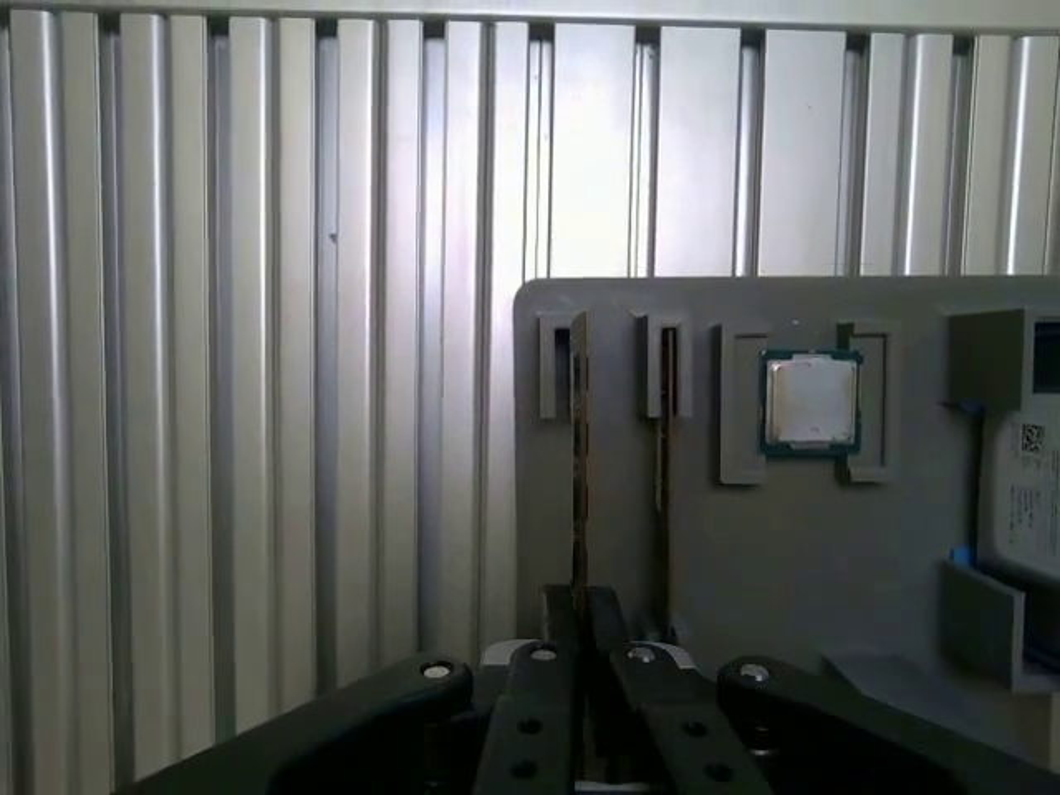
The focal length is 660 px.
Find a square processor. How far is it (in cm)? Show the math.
Location: (812, 413)
Opposite edges: (811, 351), (811, 456)
Size in the image = 456 - 351 = 105 px
Physical size ≈ 3.7 cm
Depth = focal length * physical size / size in the image = 660 * 3.7 / 105 = 23.3 cm
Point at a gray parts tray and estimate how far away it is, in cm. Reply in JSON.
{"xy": [804, 558], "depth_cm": 24.5}
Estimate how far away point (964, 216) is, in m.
0.242
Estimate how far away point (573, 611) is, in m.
0.141
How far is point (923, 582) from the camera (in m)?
0.245
